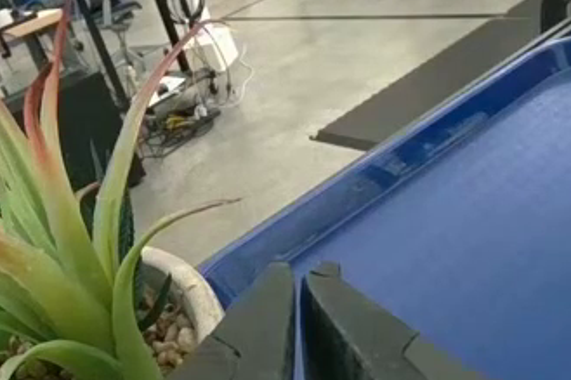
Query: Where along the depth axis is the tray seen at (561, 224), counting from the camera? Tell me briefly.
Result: It's roughly 0.280 meters from the lens.
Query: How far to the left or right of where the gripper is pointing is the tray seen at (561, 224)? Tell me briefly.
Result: Should be 0.148 meters right.
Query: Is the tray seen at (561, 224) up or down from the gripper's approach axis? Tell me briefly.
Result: Go down.
